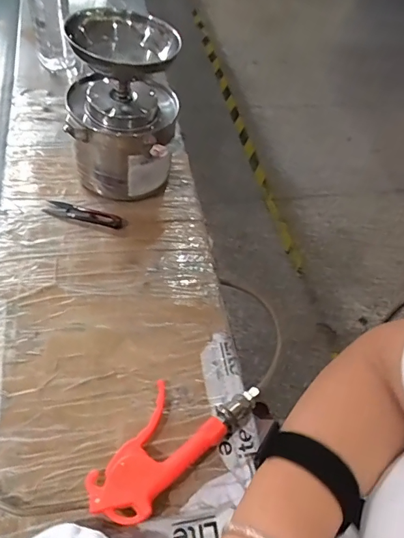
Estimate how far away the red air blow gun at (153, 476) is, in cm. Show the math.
Edges: (89, 512), (259, 390)
True size ≈ 19.8 cm
Size in pixels = √((259 − 89)² + (512 − 390)²) = 209 px
Focal length ≈ 420 px
Depth = focal length × true size / size in pixels = 420 × 19.8 / 209 = 39.8 cm
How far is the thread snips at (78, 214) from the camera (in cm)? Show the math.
Edges: (45, 208), (123, 225)
True size ≈ 10.6 cm
Size in pixels = √((123 − 45)² + (225 − 208)²) = 80 px
Depth = focal length × true size / size in pixels = 420 × 10.6 / 80 = 55.6 cm
